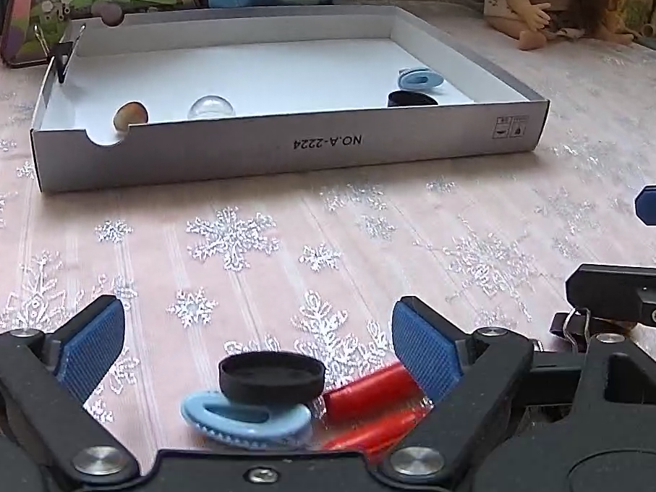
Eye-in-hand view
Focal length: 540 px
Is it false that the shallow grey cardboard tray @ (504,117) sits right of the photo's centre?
No.

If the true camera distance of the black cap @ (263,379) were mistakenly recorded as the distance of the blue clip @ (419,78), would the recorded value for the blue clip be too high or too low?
Too low.

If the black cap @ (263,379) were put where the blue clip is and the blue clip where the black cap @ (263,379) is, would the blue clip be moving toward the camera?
Yes.

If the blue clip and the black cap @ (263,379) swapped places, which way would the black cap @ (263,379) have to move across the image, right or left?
Right.

